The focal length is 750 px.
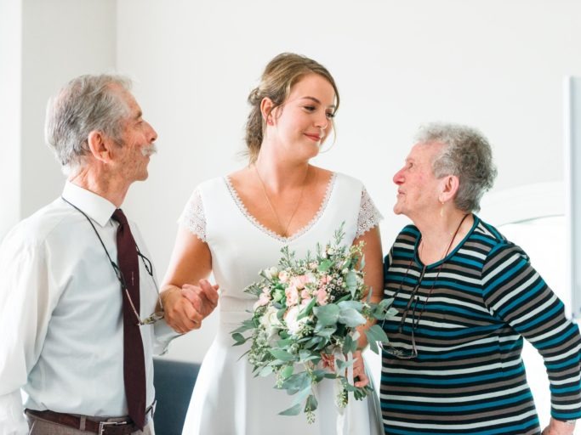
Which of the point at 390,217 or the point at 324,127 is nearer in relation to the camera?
the point at 324,127

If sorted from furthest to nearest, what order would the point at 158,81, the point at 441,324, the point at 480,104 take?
the point at 158,81 → the point at 480,104 → the point at 441,324

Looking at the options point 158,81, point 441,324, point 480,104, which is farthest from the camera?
point 158,81

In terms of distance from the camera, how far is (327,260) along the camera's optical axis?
2.08 meters

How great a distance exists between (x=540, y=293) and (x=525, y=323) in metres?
0.10

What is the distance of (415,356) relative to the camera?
2.41m

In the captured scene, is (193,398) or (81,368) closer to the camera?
(81,368)

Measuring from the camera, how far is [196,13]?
14.9 ft

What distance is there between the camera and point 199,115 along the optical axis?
4539 mm

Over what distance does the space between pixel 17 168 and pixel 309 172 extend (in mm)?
2034

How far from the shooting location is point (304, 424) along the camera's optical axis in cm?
241

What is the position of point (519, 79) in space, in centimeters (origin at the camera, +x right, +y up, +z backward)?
(112, 67, -367)

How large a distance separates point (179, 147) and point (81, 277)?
107 inches

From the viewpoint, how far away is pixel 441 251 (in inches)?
97.1

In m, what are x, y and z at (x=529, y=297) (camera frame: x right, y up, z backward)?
(0.74, -0.25, -2.32)

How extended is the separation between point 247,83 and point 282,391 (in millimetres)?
2387

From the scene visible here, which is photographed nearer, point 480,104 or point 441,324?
point 441,324

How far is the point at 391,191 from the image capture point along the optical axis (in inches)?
158

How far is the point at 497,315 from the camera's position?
7.74 ft

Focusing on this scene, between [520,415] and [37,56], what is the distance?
123 inches

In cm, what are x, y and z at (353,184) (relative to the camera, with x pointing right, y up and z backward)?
(22, 12, -264)

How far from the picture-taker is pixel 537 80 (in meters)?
3.63

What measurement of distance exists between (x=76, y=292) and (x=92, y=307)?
6 cm
